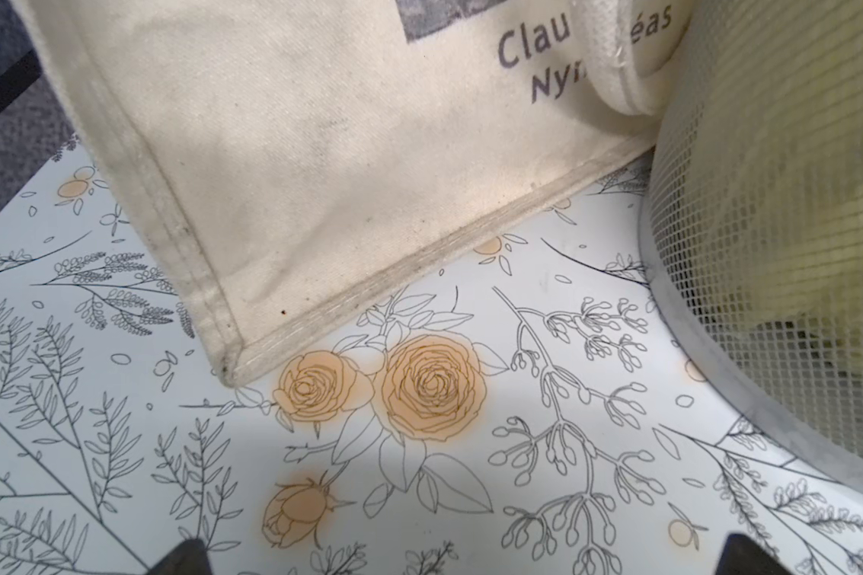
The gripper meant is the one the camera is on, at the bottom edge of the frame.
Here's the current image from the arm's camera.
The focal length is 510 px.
1. How much up or down, in gripper terms, separates the jaws' aim from the cream canvas tote bag near column 273, row 89? Say it as you would aloud.
Up: six centimetres.
2. Sideways adjustment for the cream canvas tote bag near column 273, row 89? Say it as you would aloud.
Left: five centimetres.
3. Range to the cream canvas tote bag near column 273, row 89? Say it as you would aloud.
Fifteen centimetres.
